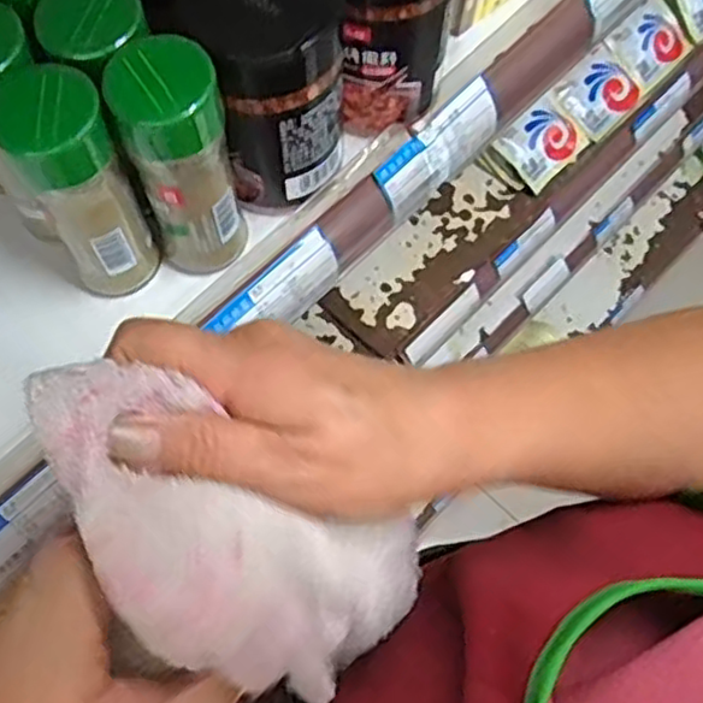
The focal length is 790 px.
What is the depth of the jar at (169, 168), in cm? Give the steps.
Edge pixels: (141, 36), (231, 264)
Real size: about 10.2 cm
Size in the image = sqrt((231 - 141)^2 + (264 - 36)^2) = 245 px
Depth = focal length * real size / size in the image = 790 * 10.2 / 245 = 32.9 cm
